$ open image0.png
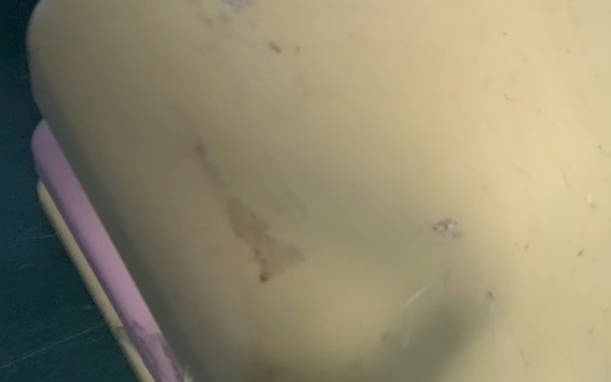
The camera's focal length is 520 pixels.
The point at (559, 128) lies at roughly 5.6 inches from the camera.
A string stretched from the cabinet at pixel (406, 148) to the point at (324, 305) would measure 1.4 inches.
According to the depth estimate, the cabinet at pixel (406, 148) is 4.7 inches from the camera.
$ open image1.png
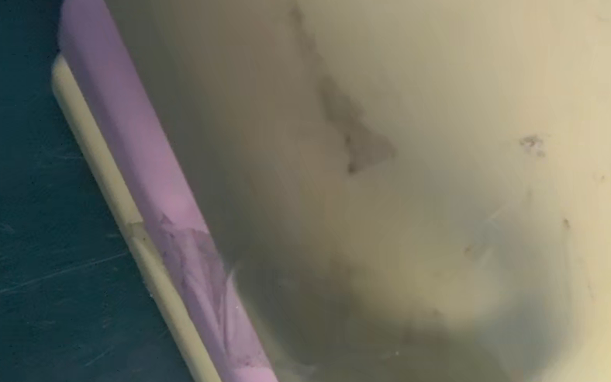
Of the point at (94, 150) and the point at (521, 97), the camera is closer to the point at (521, 97).
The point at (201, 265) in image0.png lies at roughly 4.1 inches from the camera.
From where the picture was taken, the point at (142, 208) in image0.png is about 4.1 inches away.
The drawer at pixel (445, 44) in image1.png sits 3.7 inches from the camera.
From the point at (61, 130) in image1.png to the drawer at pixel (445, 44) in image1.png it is 9.2 inches.
